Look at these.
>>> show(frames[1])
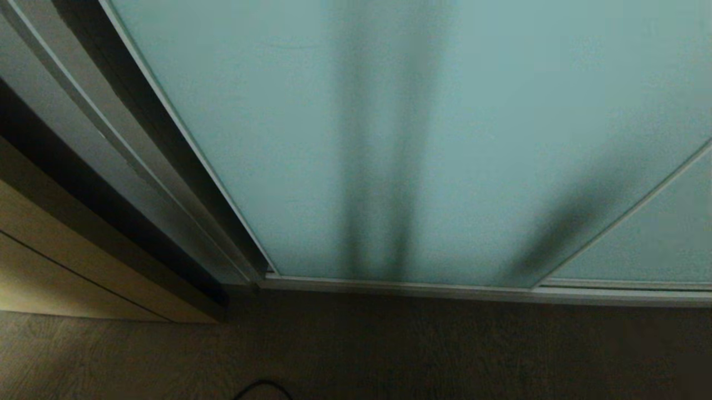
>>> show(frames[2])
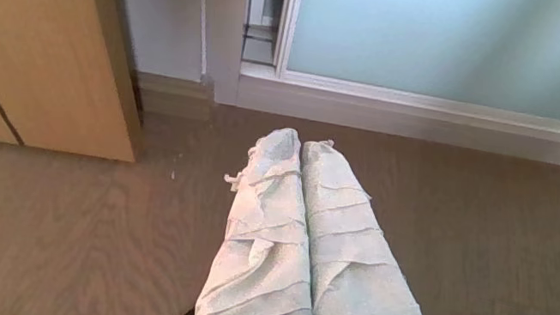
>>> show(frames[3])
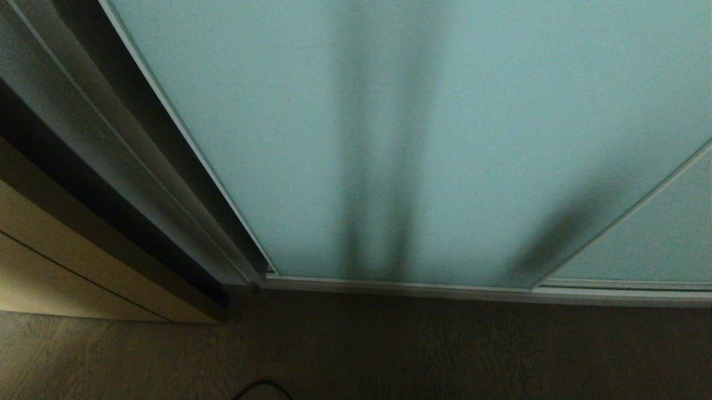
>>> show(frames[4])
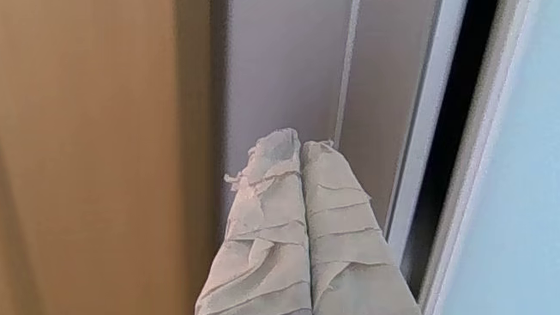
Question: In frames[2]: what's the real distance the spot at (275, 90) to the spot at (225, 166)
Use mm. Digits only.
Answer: 126

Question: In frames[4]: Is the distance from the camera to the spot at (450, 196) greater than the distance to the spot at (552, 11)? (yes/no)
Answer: Yes.

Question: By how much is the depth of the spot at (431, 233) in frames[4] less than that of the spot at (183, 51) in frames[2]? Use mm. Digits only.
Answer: 227

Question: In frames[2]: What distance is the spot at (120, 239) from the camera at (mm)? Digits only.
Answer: 698

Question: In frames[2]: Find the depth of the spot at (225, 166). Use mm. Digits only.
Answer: 765

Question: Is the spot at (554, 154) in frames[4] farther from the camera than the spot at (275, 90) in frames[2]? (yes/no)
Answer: No.

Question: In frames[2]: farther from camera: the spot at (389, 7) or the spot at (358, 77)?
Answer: spot at (358, 77)

